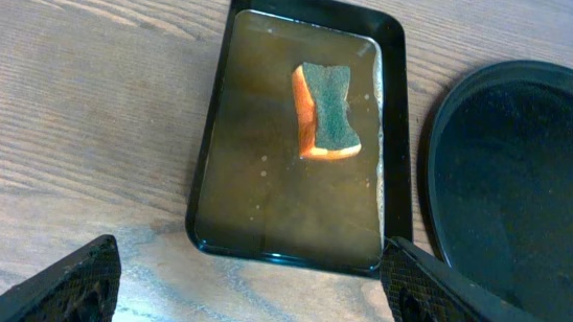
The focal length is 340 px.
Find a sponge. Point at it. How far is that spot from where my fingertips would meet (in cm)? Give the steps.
Where the fingertips would meet: at (248, 254), depth ≈ 9.5 cm
Sponge: at (328, 138), depth ≈ 30.8 cm
Forward = object depth − fingertip depth = 30.8 − 9.5 = 21.3 cm
Right of the fingertips ≈ 7.1 cm
Down from the fingertips ≈ -3.0 cm
Total distance = √(forward² + right² + down²) = √(21.3² + 7.1² + (-3.0)²) = 22.7 cm
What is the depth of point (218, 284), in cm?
27.7
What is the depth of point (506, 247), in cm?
32.9
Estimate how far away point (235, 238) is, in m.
0.29
